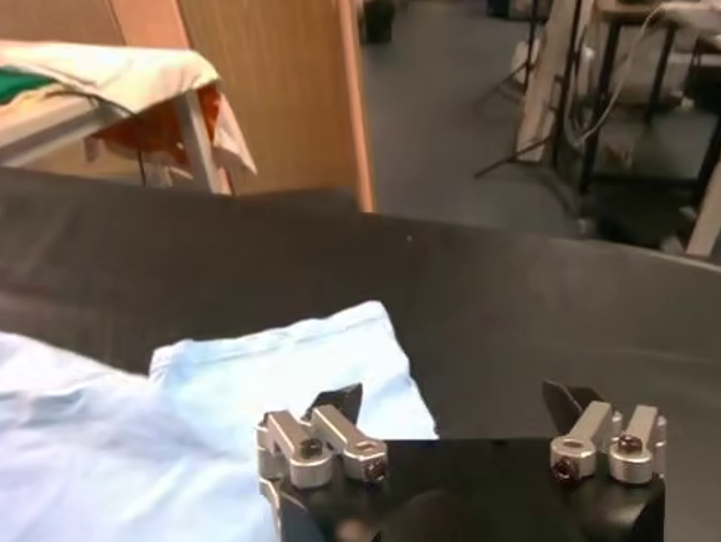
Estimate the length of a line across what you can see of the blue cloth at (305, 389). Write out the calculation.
True size ~ 13.7 cm
Endpoints: (191, 414), (408, 368)
Size in the image = sqrt((408 - 191)**2 + (414 - 368)**2) = 222 px
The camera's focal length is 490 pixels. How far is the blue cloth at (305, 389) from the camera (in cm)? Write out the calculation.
Distance from the camera = focal length * true size / size in the image = 490 * 13.7 / 222 = 30.2 cm
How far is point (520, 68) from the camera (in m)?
3.287
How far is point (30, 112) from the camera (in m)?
0.747
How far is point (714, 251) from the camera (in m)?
1.827
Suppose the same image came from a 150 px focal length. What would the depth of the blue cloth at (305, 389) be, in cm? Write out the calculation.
Distance from the camera = focal length * true size / size in the image = 150 * 13.7 / 222 = 9.3 cm
